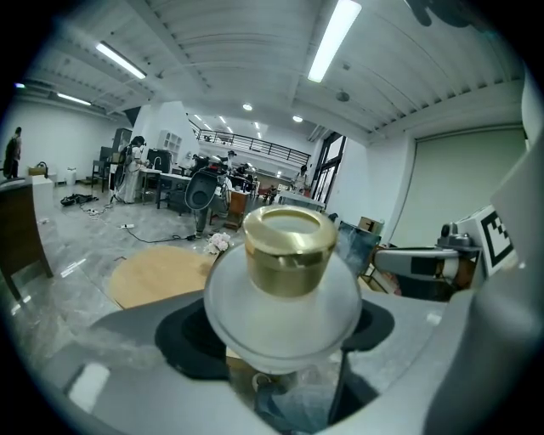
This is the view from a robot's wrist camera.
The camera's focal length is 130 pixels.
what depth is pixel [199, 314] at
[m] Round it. From where the picture was taken, pixel [199, 314] is about 0.06 m away.
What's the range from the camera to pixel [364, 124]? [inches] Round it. Relative to the camera, pixel [364, 124] sits at a depth of 73 in.
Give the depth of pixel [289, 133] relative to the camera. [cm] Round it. Pixel [289, 133] has a depth from the camera of 565 cm.
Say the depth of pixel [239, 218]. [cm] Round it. The camera is separated from pixel [239, 218] by 232 cm.
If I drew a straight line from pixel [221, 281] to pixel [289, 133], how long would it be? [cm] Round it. The straight-line distance between pixel [221, 281] and pixel [289, 133] is 710 cm.
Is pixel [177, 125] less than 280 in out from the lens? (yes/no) Yes.
